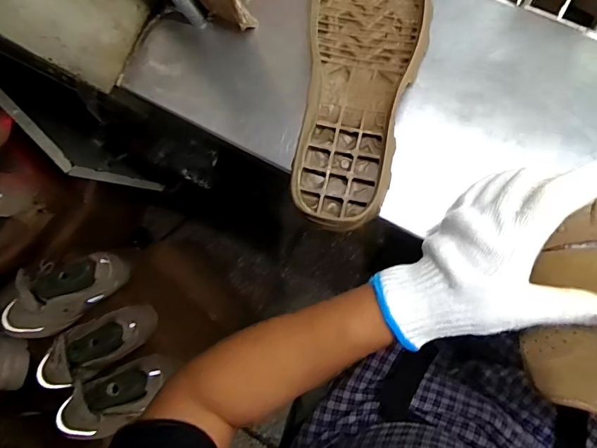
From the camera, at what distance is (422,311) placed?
1.096ft

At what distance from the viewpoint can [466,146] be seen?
416mm

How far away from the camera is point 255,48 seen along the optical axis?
46.8 cm

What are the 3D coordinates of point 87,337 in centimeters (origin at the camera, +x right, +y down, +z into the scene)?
(-35.9, 19.3, 75.2)

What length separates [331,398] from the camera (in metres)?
0.528

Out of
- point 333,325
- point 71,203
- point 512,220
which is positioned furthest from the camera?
point 71,203

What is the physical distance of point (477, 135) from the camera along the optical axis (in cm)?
41.6

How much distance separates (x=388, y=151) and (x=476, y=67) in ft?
0.407

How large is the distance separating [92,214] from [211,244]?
29.7cm

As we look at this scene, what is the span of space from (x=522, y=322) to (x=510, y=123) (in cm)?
19.2

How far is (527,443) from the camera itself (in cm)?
49.8

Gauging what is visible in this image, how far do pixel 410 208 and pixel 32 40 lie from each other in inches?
14.12

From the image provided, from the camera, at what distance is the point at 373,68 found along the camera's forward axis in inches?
16.65

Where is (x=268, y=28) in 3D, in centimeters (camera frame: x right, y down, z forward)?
(-3.2, -20.7, 46.8)

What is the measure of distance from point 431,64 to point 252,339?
311mm

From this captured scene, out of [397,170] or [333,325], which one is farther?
[397,170]

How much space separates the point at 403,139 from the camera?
42.3 centimetres

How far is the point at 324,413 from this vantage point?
20.67 inches

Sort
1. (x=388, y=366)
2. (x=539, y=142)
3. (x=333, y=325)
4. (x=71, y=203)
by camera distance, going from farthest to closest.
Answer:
(x=71, y=203)
(x=388, y=366)
(x=539, y=142)
(x=333, y=325)

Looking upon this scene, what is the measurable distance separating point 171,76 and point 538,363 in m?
0.442

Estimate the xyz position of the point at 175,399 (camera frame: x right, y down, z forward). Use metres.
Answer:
(-0.106, 0.152, 0.383)

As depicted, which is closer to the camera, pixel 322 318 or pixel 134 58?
pixel 322 318

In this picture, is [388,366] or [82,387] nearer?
[388,366]
